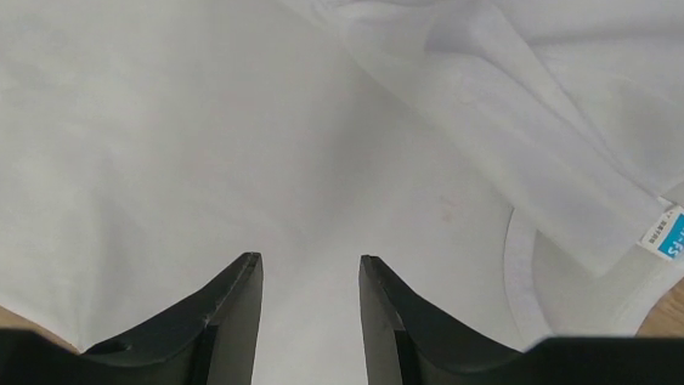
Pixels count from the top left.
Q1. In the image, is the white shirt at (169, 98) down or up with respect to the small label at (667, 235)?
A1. up

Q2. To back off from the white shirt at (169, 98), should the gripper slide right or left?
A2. right

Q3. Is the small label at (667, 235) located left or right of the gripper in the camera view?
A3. right

